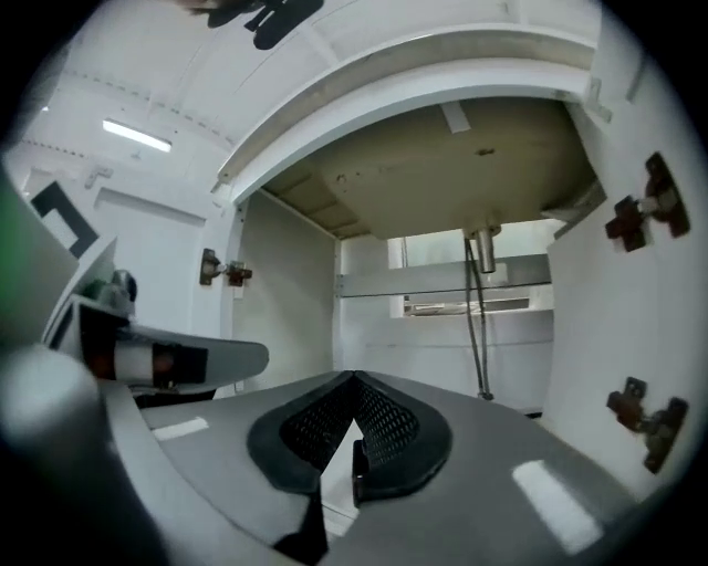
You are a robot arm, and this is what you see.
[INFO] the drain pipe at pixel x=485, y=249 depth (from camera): 270 mm
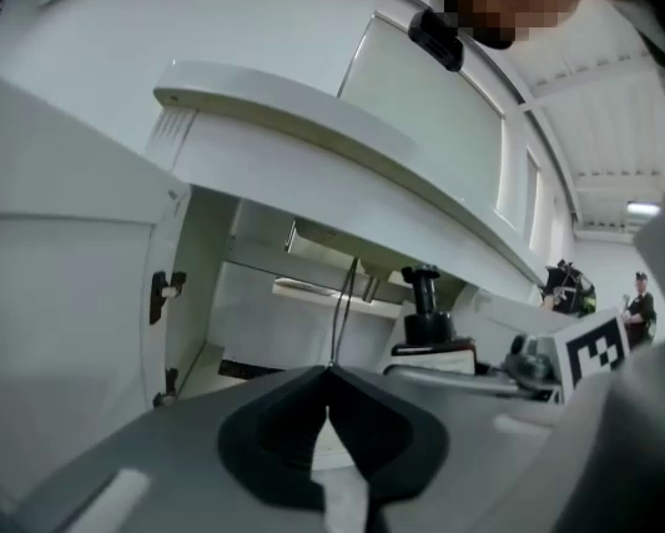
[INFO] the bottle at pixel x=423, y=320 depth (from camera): 156 mm
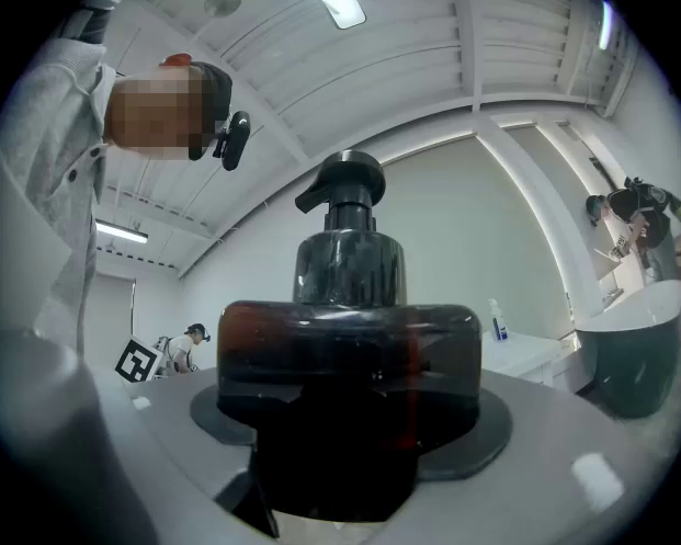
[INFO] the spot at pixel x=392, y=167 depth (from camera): 1458 mm
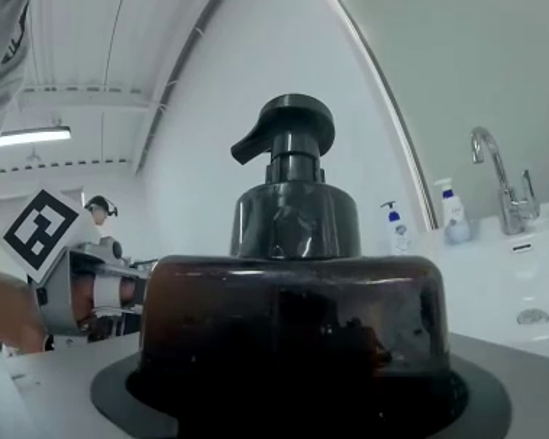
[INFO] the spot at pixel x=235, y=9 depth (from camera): 1108 mm
